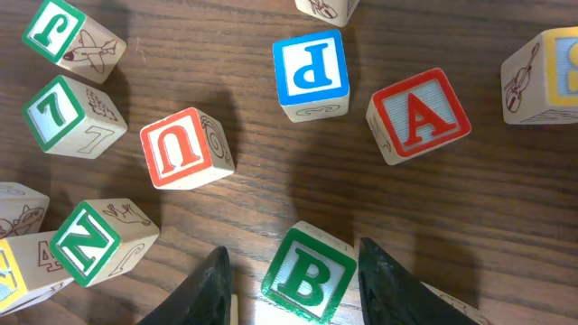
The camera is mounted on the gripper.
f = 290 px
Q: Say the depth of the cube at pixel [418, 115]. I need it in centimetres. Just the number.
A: 11.4
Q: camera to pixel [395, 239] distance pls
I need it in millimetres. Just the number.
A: 138
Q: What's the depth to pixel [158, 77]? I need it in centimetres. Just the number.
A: 17.1
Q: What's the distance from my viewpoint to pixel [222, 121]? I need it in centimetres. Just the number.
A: 16.1
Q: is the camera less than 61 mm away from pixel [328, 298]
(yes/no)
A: No.
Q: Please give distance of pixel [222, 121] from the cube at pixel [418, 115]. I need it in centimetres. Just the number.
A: 9.8
